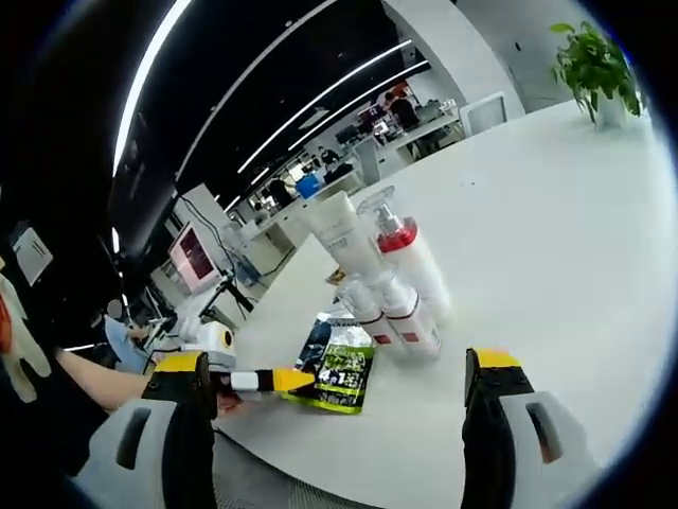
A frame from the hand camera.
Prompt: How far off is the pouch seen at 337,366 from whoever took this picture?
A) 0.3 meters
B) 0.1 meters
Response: A

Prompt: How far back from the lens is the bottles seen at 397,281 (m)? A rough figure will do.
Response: 0.2 meters

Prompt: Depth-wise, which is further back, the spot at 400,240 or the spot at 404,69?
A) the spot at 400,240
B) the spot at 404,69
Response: B

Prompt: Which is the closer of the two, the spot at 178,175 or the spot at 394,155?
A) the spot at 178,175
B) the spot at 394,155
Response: B

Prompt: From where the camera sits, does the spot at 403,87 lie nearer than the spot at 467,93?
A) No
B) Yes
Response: A

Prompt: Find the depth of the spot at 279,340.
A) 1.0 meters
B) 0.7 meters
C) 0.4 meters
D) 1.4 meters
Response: C

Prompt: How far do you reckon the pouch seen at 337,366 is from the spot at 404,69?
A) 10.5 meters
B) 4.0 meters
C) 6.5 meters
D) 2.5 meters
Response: C

